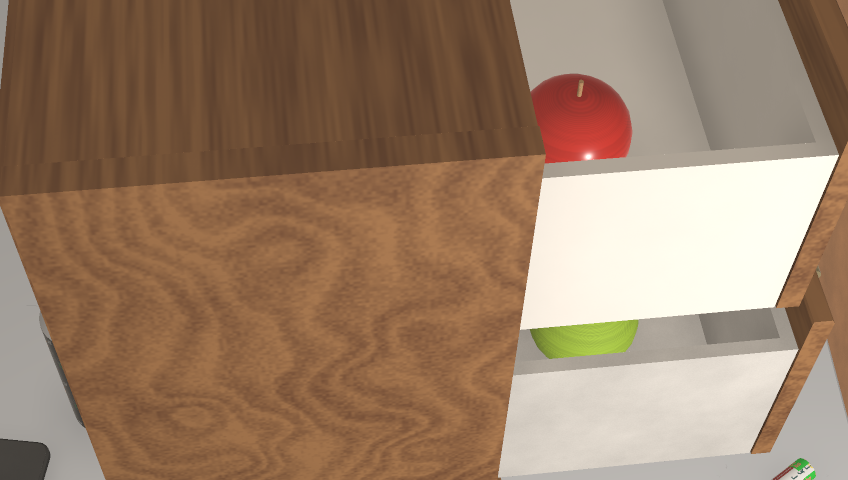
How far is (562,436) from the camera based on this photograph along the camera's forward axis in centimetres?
76.2

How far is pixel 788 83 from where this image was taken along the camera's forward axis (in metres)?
0.61

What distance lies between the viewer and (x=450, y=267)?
1.867 ft

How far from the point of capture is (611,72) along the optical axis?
0.77 m

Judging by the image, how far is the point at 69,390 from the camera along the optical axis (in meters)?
0.96

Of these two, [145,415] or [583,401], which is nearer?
[145,415]

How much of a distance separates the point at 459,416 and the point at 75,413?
42.7 centimetres

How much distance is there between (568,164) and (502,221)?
4.6 cm

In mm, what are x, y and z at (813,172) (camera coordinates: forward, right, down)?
(585, 172, -30)

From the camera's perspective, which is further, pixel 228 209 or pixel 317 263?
pixel 317 263

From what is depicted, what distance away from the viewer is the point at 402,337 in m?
0.61

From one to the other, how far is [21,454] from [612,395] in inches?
19.08

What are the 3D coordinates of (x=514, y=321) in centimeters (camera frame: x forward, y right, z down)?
(61.0, 4.2, 3.8)

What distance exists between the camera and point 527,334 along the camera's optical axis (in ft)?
2.80

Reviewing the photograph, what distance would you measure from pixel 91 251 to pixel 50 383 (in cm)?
53.8

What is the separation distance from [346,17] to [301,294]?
0.12 meters

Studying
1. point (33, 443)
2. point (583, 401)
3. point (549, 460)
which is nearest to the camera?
point (583, 401)

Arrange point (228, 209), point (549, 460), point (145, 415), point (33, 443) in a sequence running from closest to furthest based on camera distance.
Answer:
point (228, 209), point (145, 415), point (549, 460), point (33, 443)

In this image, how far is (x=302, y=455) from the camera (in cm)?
69.2

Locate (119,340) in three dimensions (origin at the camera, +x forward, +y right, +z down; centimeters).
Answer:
(58.4, -13.4, 4.4)

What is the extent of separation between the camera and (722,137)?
709 millimetres

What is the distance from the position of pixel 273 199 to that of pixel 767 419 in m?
0.38

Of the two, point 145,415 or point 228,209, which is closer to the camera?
point 228,209
